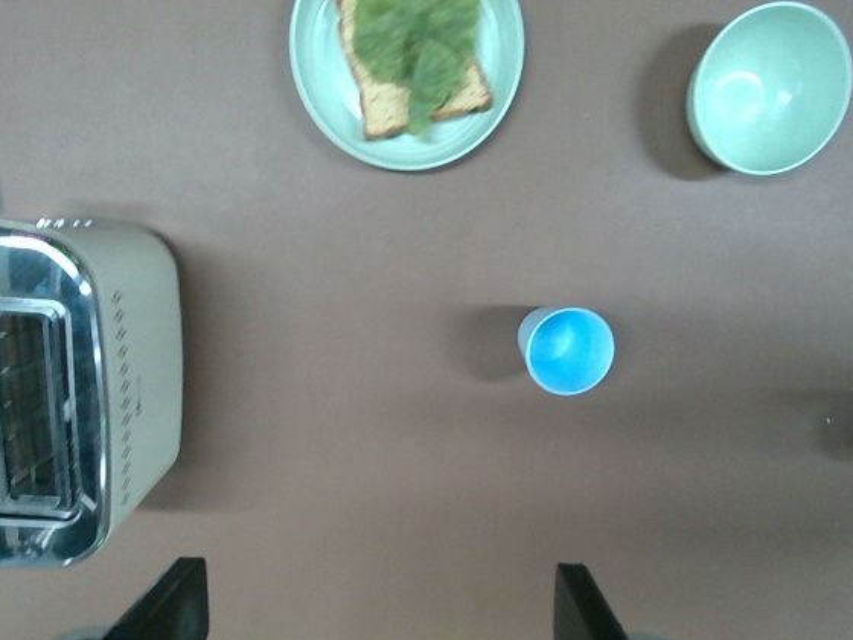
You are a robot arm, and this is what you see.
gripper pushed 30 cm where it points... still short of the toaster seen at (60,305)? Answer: No.
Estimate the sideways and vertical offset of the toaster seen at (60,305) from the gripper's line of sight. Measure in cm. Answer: 22.8 cm to the left, then 8.7 cm up.
